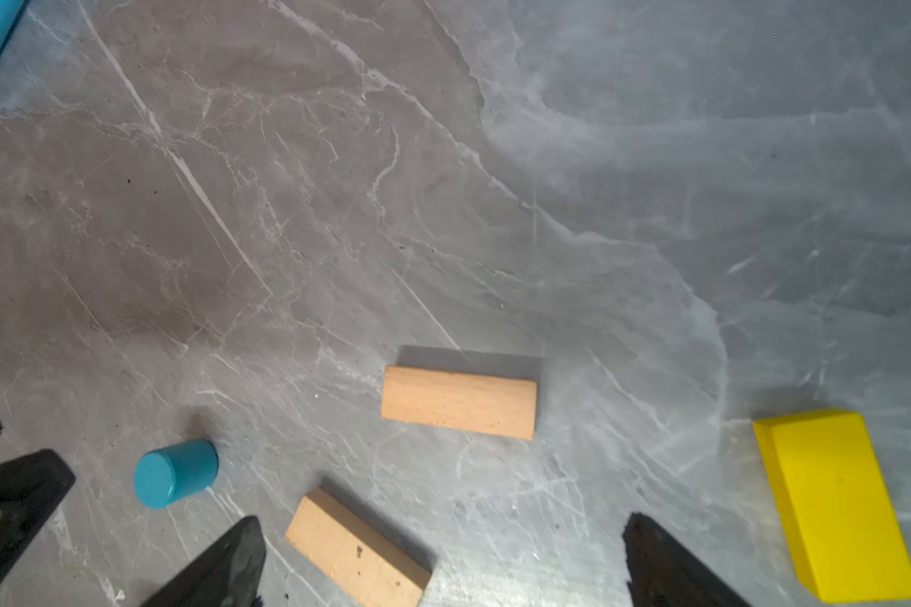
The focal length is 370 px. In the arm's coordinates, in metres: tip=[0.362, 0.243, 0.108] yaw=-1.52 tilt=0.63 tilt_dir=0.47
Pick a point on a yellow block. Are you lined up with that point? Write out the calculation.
Yellow block: pixel (831, 500)
Where the gripper would land if lowered vertically: (494, 451)
Gap right in the picture ≈ 0.127 m
Gap up in the picture ≈ -0.006 m
Picture right, in the arm's axes = (cos(yaw), sin(yaw)) = (cos(-1.52), sin(-1.52)) = (0.051, -0.999)
Picture up, in the arm's axes = (-sin(yaw), cos(yaw)) = (0.999, 0.051)
Move = gap right × picture right + gap up × picture up = 0.127 × (0.051, -0.999) + (-0.006) × (0.999, 0.051) = (0.000, -0.127) m
Target = tip + move = (0.362, 0.243) + (0.000, -0.127) = (0.362, 0.116) m
Length of the move = √(0.000² + (-0.127)²) = 0.127 m
Lined up (within 0.02 m)? 0.127 ≥ 0.02, so no
